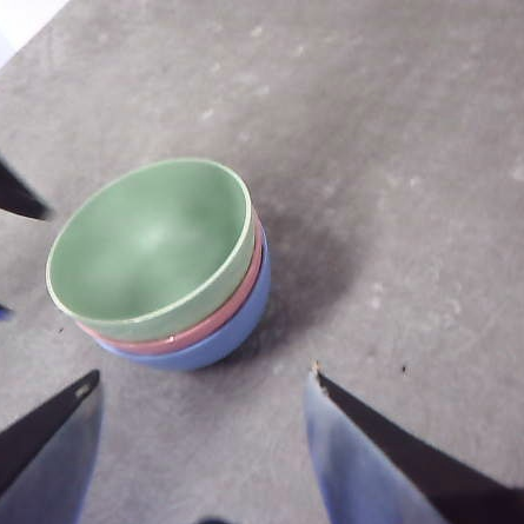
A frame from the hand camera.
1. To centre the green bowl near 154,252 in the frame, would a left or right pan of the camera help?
Left
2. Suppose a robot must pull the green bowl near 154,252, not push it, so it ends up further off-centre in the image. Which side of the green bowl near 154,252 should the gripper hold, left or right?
Left
